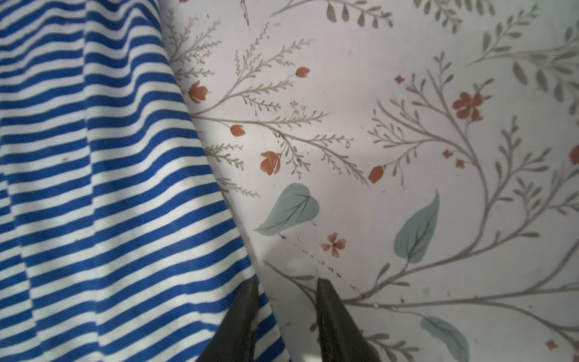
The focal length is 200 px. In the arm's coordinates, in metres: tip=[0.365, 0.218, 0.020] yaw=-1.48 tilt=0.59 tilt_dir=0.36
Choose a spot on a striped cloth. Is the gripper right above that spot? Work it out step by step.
Striped cloth: pixel (125, 264)
Where the gripper would land: (287, 286)
Gap right in the picture ≈ -0.078 m
Gap up in the picture ≈ 0.010 m
Picture right, in the arm's axes = (cos(yaw), sin(yaw)) = (cos(-1.48), sin(-1.48)) = (0.091, -0.996)
Picture up, in the arm's axes = (-sin(yaw), cos(yaw)) = (0.996, 0.091)
Move = gap right × picture right + gap up × picture up = -0.078 × (0.091, -0.996) + 0.010 × (0.996, 0.091) = (0.003, 0.079) m
Goal = tip + move = (0.365, 0.218) + (0.003, 0.079) = (0.368, 0.297) m
Length of the move = √(0.003² + 0.079²) = 0.079 m
Lined up (within 0.02 m)? 0.079 ≥ 0.02, so no
